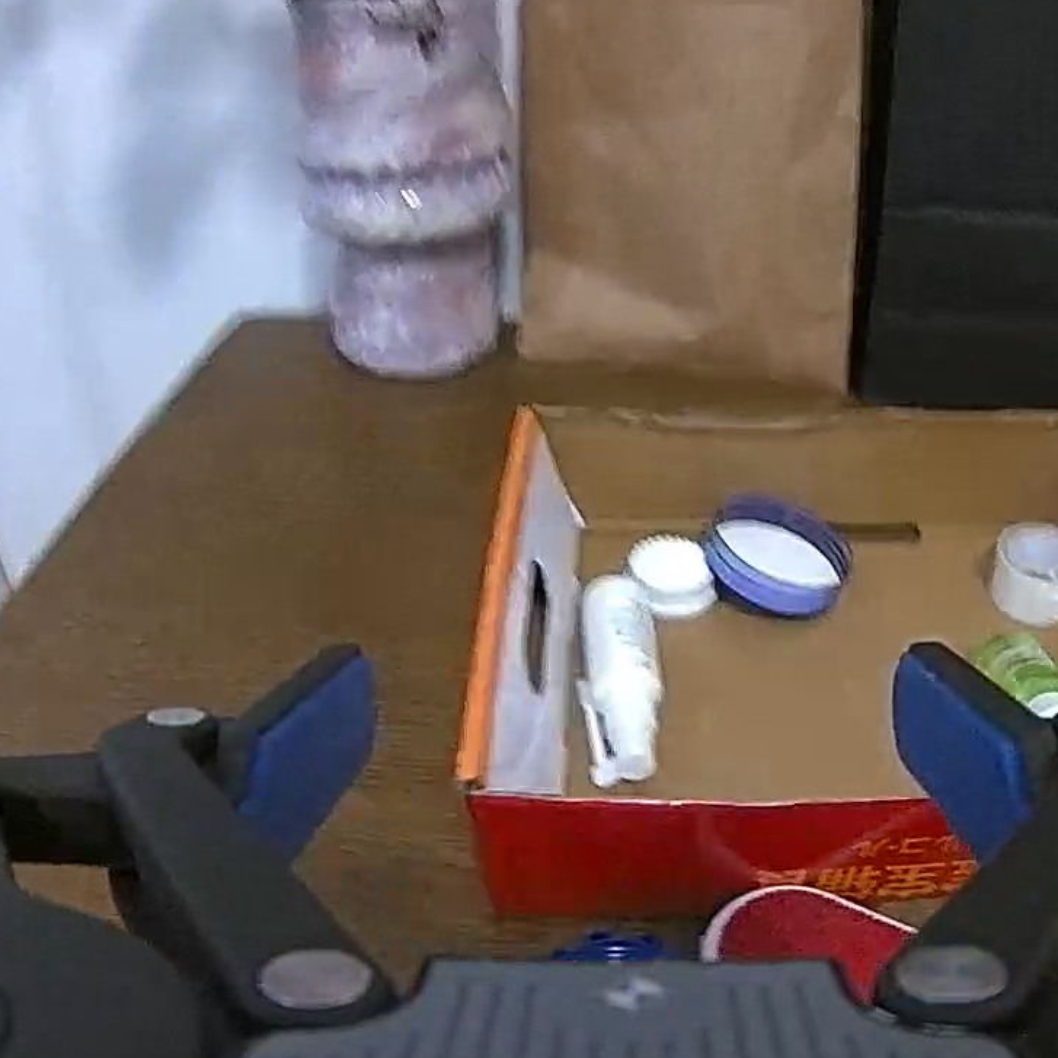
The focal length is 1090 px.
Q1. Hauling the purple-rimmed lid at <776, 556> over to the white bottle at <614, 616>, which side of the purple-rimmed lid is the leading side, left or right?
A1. left

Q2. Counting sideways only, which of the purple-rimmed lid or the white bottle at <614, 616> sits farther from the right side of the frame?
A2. the white bottle

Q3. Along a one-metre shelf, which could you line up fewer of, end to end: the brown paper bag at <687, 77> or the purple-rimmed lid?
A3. the brown paper bag

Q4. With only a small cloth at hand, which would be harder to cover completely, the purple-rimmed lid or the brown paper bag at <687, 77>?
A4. the brown paper bag

